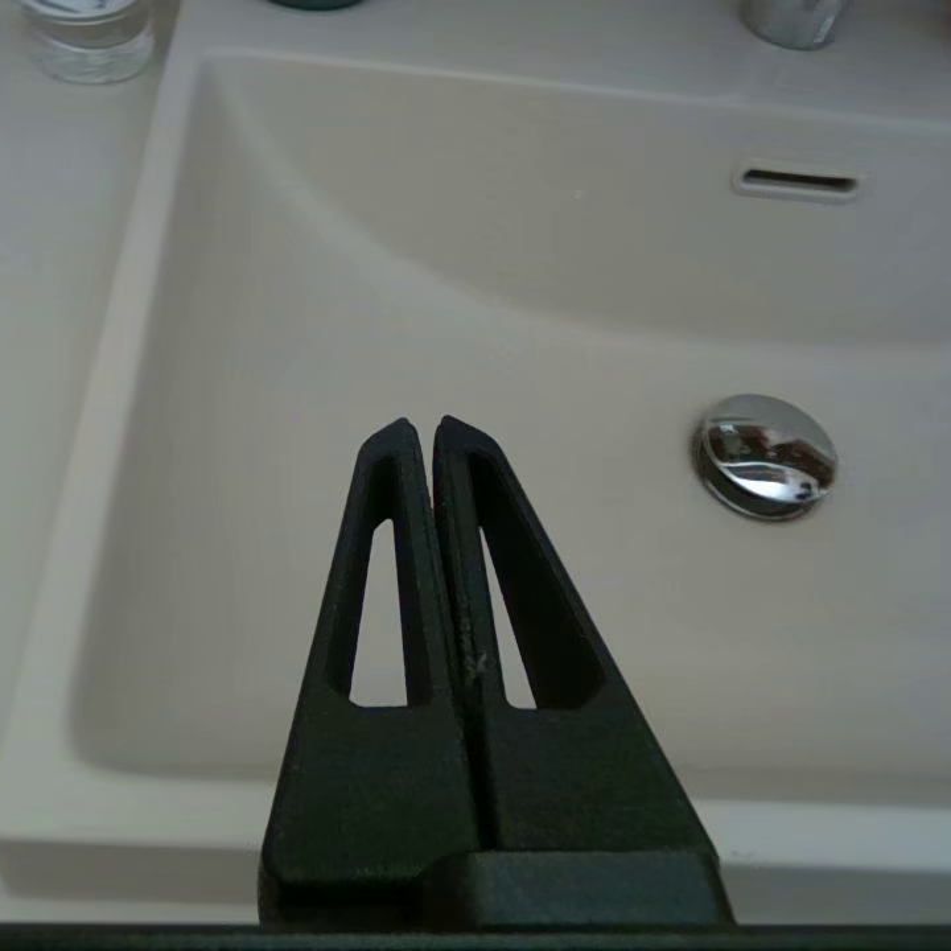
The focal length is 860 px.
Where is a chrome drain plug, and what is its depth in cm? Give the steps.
Position in the image: (765, 455)
Opposite edges: (712, 408), (812, 508)
Apparent size = sqrt((812 - 712)^2 + (508 - 408)^2) = 141 px
True size ≈ 6.7 cm
Depth = focal length * true size / apparent size = 860 * 6.7 / 141 = 40.9 cm
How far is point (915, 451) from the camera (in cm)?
44.5
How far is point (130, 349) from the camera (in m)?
0.284
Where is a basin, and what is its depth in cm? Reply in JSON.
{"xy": [429, 305], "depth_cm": 45.2}
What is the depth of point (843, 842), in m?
0.212
